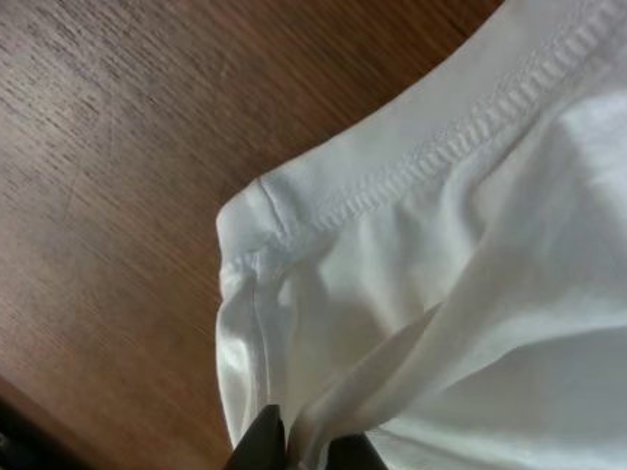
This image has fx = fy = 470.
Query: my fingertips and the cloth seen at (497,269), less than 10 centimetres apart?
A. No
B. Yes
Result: B
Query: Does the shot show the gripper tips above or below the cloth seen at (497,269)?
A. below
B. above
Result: A
